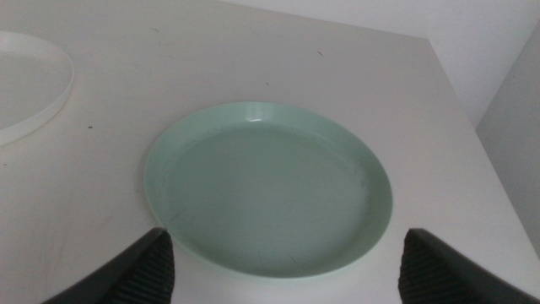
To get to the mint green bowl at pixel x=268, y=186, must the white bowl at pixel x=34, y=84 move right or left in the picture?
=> right
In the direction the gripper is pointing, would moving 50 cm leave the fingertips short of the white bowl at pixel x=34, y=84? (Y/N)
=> N
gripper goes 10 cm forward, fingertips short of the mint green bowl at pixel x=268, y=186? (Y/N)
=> Y
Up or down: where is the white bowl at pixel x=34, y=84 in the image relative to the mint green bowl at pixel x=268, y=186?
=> up
